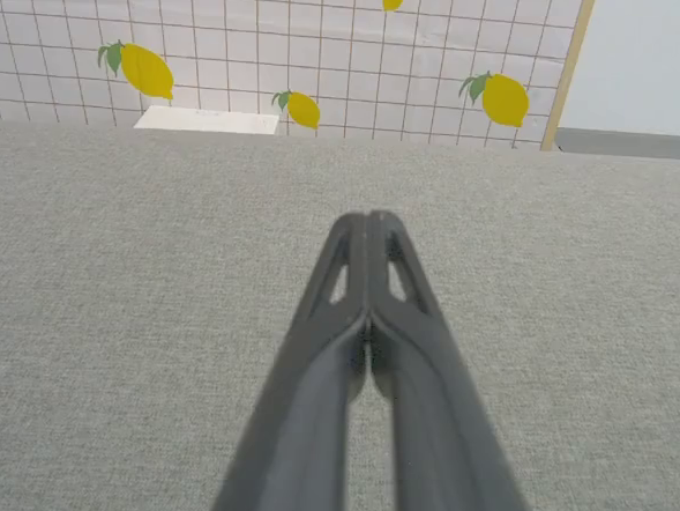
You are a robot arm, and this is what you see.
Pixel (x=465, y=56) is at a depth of 83.9 centimetres.
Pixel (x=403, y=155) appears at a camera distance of 40.6 centimetres.
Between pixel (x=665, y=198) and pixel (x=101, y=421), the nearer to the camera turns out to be pixel (x=101, y=421).
